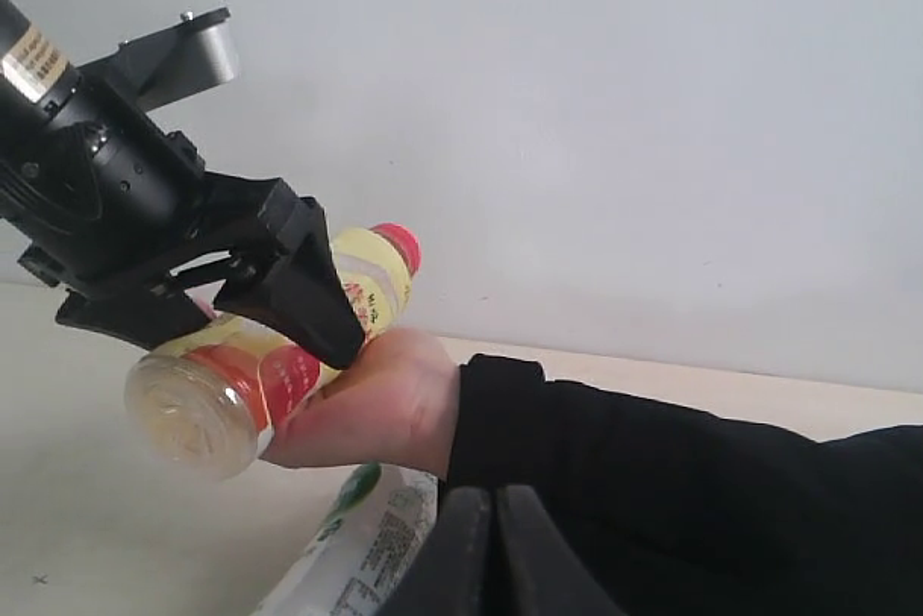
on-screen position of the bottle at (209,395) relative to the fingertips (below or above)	above
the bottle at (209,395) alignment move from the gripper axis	98 millimeters left / 41 millimeters down
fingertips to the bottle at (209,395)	179 millimeters
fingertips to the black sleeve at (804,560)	224 millimeters
